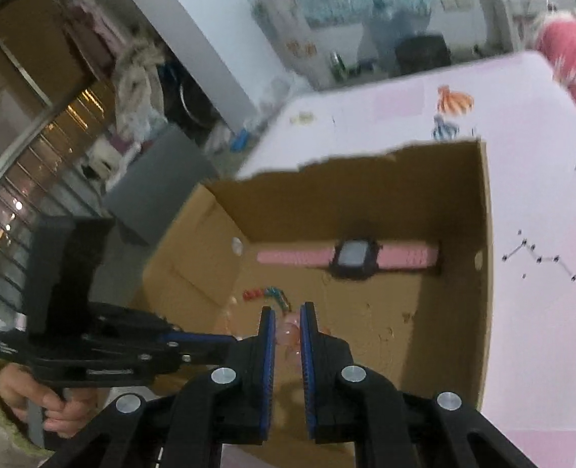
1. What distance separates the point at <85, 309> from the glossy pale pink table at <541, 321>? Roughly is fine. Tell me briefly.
Looks like 34 cm.
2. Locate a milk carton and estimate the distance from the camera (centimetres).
I can't see the milk carton here.
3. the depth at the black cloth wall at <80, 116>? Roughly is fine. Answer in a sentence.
The camera can't see the black cloth wall from here.
